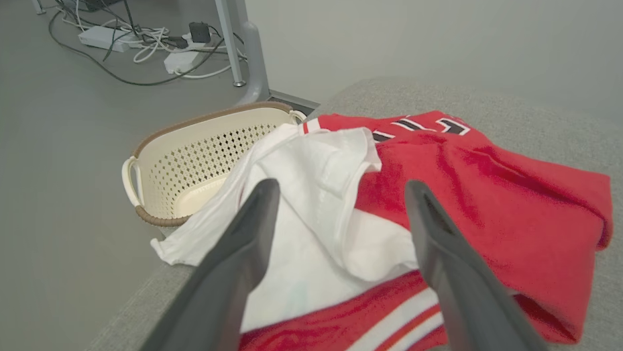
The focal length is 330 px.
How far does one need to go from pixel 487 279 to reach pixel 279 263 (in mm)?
107

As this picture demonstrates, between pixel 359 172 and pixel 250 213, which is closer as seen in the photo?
pixel 250 213

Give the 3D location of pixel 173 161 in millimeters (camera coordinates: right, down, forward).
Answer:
(-247, -26, 622)

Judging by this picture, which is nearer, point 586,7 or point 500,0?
point 586,7

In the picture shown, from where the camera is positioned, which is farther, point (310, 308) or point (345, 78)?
point (345, 78)

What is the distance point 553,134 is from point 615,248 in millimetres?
124

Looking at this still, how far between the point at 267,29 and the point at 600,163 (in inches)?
28.22

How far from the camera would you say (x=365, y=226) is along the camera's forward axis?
0.528 ft

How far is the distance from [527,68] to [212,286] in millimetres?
601

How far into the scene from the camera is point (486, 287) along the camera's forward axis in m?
0.06

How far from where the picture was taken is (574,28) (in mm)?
426

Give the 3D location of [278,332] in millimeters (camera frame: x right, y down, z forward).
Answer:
(-14, 68, 146)

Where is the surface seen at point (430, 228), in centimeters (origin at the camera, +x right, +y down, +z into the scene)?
(2.9, 1.3, 7.8)

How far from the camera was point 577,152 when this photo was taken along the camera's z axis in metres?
0.25

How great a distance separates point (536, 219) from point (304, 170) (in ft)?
0.41

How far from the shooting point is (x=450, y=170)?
175mm

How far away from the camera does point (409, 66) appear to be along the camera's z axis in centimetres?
62.0

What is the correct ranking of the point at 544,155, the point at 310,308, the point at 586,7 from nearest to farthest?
the point at 310,308, the point at 544,155, the point at 586,7

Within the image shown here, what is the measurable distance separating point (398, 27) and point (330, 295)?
0.57 m

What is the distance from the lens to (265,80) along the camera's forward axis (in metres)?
0.89

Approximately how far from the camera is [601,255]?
0.18 m

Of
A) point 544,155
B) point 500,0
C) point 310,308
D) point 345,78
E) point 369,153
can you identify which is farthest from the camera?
point 345,78

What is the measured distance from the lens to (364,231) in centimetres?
15.9
